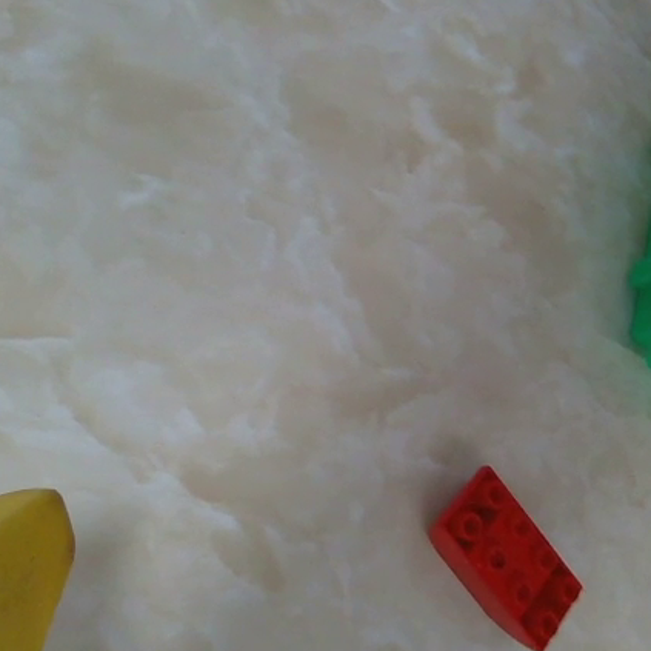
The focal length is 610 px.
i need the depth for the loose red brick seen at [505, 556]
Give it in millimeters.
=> 220 mm
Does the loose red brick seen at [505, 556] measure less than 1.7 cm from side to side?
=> no
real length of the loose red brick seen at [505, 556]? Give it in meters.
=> 0.062 m
